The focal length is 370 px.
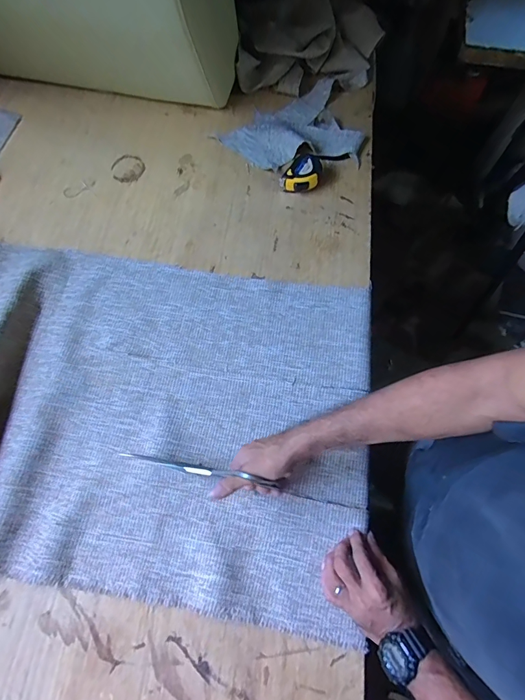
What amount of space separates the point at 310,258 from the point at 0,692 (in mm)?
812

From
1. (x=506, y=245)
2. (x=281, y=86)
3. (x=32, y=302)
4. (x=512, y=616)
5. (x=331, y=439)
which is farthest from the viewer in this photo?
(x=506, y=245)

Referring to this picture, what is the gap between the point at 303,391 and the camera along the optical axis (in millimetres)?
629

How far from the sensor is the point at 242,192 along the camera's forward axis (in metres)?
0.786

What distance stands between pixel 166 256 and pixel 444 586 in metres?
0.678

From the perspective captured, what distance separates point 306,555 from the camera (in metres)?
0.543

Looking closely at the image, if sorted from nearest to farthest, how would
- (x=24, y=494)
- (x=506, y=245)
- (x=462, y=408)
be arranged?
(x=462, y=408), (x=24, y=494), (x=506, y=245)

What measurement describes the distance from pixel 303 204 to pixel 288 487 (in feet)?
1.831

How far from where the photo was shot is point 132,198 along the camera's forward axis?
31.03 inches

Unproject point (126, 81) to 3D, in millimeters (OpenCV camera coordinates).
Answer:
(-312, -612, 839)

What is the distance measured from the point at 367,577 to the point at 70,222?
82.6cm

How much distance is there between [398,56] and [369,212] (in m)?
0.915

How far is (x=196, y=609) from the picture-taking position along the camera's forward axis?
1.681 ft

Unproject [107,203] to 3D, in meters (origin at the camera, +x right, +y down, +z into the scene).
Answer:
(-0.331, -0.314, 0.786)

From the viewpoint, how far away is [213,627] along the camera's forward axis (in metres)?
0.515

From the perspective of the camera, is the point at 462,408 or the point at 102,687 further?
the point at 102,687

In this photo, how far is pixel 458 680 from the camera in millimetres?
421

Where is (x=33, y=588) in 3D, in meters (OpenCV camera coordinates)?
(-0.327, 0.341, 0.524)

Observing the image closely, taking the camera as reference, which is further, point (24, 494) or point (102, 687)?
point (24, 494)

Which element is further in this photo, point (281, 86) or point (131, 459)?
point (281, 86)

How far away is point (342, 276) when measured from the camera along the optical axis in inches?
27.88

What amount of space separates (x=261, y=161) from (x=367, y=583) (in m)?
0.809

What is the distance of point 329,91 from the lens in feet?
2.815
